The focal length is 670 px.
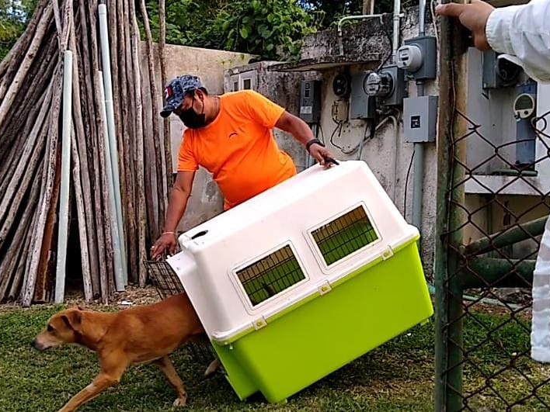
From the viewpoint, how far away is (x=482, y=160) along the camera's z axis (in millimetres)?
5473

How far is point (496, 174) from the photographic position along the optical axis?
202 inches

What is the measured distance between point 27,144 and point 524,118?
3867 millimetres

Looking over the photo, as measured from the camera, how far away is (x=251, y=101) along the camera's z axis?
3.55 meters

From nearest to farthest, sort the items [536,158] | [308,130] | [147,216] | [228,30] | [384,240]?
[384,240], [308,130], [536,158], [147,216], [228,30]

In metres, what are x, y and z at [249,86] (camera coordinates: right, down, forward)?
(-0.26, -1.21, 6.81)

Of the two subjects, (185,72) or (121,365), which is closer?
(121,365)

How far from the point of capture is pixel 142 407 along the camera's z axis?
317cm

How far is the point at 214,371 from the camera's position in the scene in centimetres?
355

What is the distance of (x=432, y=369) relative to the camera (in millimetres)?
3541

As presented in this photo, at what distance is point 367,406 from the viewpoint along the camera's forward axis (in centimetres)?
303

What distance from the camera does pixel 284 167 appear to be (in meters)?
3.64

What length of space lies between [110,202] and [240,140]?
7.35 feet

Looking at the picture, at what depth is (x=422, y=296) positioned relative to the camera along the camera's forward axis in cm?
303

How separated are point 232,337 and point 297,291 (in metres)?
0.33

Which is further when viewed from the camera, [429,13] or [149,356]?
[429,13]

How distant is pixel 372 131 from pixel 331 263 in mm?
3383

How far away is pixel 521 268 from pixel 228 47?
6.81m

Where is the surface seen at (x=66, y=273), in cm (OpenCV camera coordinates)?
(-177, 57, 571)

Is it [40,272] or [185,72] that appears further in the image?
[185,72]

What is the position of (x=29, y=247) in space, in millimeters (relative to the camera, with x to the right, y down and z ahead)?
(-1902, 319, 5210)

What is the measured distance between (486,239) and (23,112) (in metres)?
4.87

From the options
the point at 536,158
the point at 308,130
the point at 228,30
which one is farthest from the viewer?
the point at 228,30
